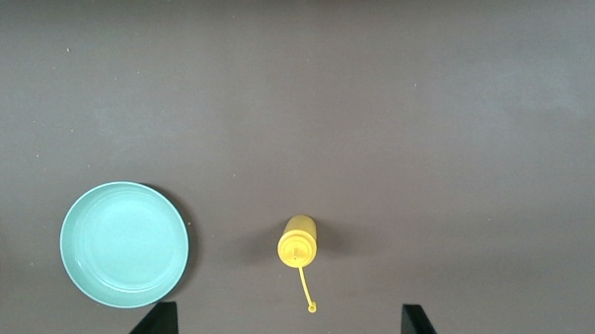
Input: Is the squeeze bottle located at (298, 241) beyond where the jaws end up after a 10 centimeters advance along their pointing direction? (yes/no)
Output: yes
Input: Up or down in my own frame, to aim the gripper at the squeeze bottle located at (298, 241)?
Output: down
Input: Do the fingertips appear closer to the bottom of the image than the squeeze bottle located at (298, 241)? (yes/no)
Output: yes
